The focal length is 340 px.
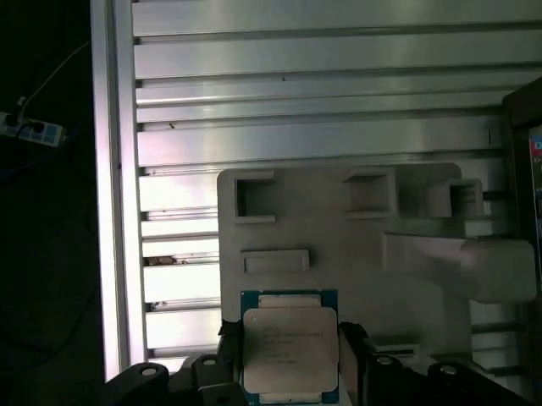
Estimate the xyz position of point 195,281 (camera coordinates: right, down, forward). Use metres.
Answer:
(-0.065, 0.064, 0.292)

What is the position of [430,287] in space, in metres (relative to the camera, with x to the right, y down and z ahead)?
(0.141, 0.070, 0.293)

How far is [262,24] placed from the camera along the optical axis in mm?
304

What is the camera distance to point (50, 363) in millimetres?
1077

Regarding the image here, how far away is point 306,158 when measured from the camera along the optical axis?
300 mm

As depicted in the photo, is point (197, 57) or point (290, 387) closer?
point (290, 387)

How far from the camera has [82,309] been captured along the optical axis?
1.08 meters

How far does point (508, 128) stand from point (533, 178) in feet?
0.16

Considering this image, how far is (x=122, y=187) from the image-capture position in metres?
0.30

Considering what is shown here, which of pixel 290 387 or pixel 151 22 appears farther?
pixel 151 22

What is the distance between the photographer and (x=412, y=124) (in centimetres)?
30.4

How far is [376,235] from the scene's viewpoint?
292 mm

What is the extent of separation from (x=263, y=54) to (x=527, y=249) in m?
0.25

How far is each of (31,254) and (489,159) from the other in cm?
126.1

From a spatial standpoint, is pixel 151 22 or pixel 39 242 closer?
pixel 151 22

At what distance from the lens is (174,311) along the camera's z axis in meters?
0.29

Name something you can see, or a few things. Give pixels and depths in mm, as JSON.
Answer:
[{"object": "grey tray", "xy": [339, 245], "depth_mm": 291}, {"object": "ribbed table", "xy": [296, 94], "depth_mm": 303}]

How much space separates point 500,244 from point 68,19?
4.644ft
